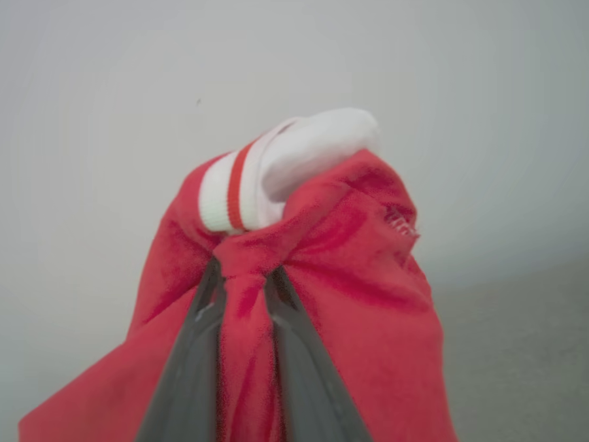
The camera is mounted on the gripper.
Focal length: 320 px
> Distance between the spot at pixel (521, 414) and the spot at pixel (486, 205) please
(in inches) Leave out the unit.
13.2
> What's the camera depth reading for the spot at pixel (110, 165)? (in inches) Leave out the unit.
16.9
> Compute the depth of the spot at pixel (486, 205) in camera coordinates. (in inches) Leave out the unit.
23.7
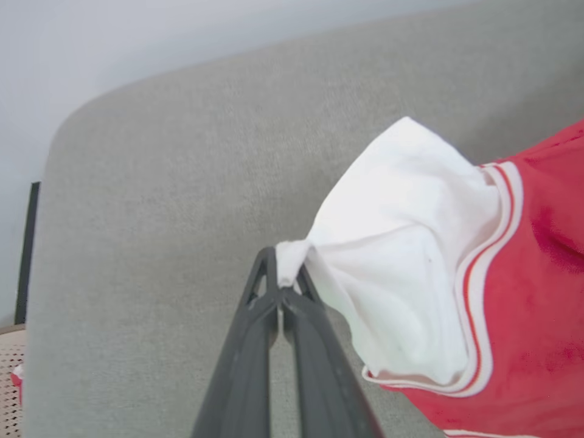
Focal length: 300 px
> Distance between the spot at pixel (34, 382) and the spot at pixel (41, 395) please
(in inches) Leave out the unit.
0.5
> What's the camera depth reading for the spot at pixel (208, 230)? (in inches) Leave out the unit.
10.8
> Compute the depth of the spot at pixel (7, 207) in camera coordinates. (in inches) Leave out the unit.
25.9
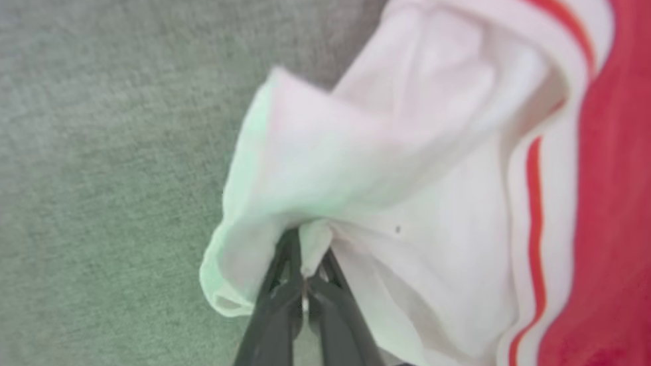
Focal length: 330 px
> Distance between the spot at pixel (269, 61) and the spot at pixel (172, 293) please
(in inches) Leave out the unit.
3.0
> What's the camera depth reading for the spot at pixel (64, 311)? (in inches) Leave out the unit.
3.8
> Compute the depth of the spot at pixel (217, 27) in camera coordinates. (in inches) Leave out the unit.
3.1
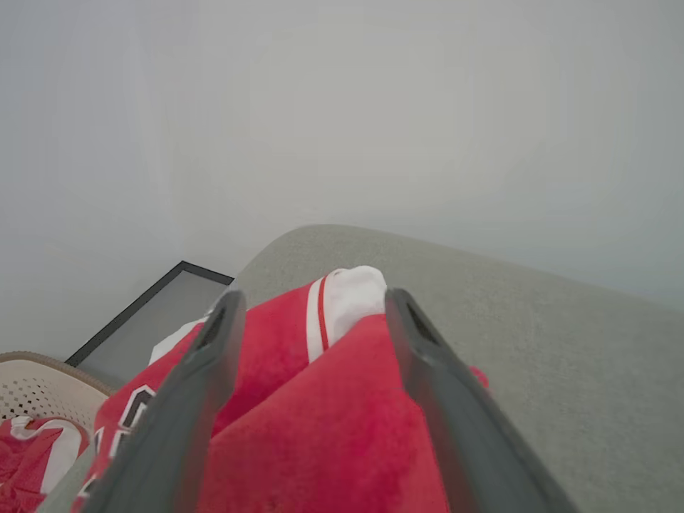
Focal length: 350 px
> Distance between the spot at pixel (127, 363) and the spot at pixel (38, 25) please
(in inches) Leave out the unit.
22.5
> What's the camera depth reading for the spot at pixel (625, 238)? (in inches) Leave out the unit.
18.7
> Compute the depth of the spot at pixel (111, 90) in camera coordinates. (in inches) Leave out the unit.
20.6
